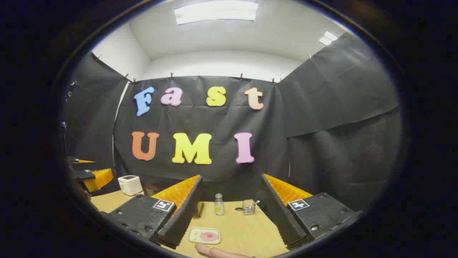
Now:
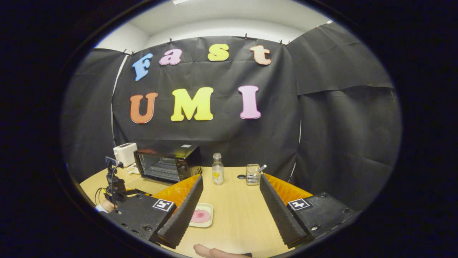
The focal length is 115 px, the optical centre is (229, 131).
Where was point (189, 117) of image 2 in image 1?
[189, 161]
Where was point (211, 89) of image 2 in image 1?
[209, 136]
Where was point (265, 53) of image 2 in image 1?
[258, 97]
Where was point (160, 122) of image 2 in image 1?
[162, 161]
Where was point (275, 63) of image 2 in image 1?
[267, 106]
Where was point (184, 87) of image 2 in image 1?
[184, 131]
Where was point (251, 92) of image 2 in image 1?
[246, 139]
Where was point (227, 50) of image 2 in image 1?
[224, 94]
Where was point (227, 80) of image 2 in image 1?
[224, 127]
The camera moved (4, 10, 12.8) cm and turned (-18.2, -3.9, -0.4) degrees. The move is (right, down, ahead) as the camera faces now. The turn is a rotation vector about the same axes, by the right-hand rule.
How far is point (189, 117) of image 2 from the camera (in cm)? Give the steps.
Same point in image 1: (189, 161)
Lens distortion: too large to triangulate
Depth ≈ 88.1 cm
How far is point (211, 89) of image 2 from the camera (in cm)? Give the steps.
Same point in image 1: (209, 136)
Lens distortion: too large to triangulate
Depth ≈ 86.8 cm
